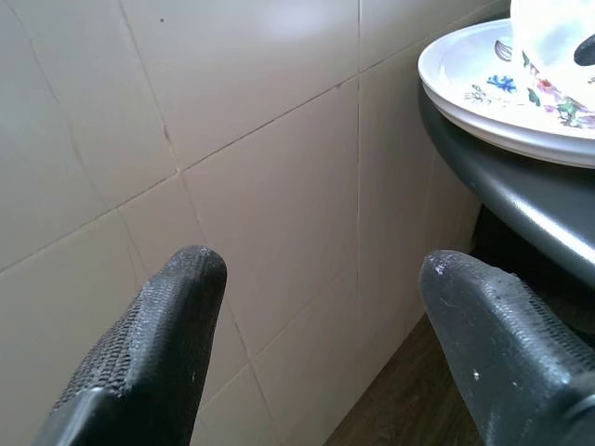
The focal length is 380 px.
Estimate the distance from the camera to the floral plate seen at (483, 92). In cm, please.
27.8
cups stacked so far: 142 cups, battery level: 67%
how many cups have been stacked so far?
142 cups
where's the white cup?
the cup is on top of the floral plate at the upper right.
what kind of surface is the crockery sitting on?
it's sitting on a dark, shiny surface with a rounded edge.
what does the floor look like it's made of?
dark wood
what is distance of the tiled wall seen at (232, 139) to the camera
In cm, please.
26.3
